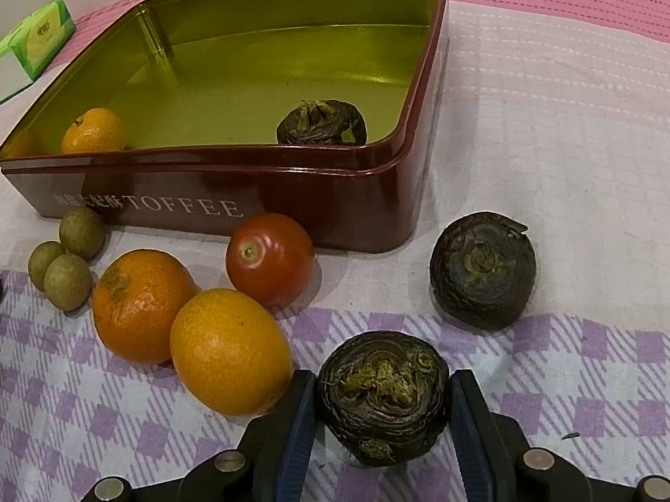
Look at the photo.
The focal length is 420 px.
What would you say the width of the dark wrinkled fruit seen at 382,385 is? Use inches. 1.4 inches
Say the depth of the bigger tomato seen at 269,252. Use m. 0.127 metres
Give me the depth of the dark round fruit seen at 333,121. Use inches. 6.4 inches
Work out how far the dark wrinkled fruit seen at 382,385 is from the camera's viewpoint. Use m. 0.106 metres
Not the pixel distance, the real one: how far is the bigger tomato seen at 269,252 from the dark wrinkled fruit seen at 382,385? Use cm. 5.4 centimetres
